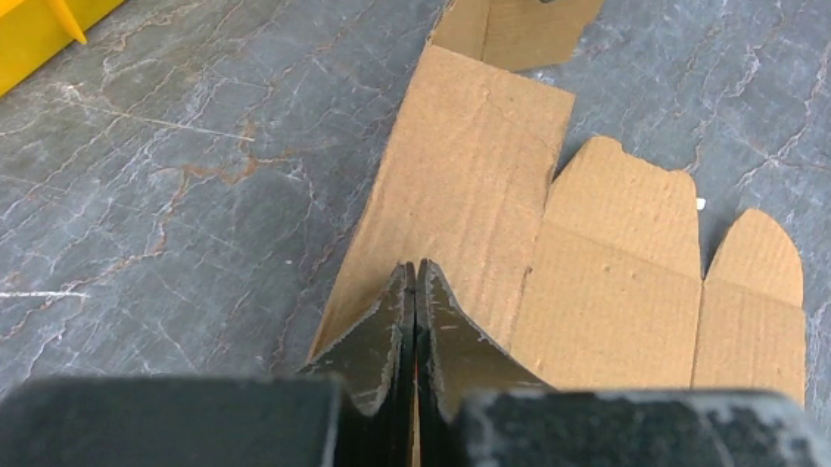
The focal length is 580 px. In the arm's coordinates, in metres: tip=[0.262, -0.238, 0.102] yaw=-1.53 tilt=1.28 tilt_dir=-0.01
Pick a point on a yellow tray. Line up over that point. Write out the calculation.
Yellow tray: pixel (18, 8)
Going straight down, the gripper lands at: (381, 341)
Gap right in the picture ≈ -0.139 m
Gap up in the picture ≈ 0.108 m
Picture right, in the arm's axes = (cos(yaw), sin(yaw)) = (cos(-1.53), sin(-1.53)) = (0.041, -0.999)
Picture up, in the arm's axes = (-sin(yaw), cos(yaw)) = (0.999, 0.041)
Move = gap right × picture right + gap up × picture up = -0.139 × (0.041, -0.999) + 0.108 × (0.999, 0.041) = (0.102, 0.143) m
Target = tip + move = (0.262, -0.238) + (0.102, 0.143) = (0.364, -0.095) m
Length of the move = √(0.102² + 0.143²) = 0.176 m
Lined up before the move (within 0.02 m)? 0.176 ≥ 0.02, so no
